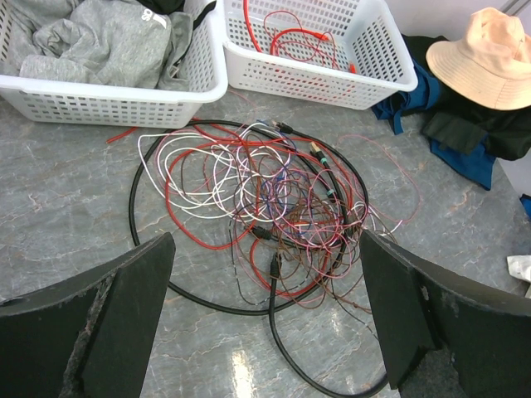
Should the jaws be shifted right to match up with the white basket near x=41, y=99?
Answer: No
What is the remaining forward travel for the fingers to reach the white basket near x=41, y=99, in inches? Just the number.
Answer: 8
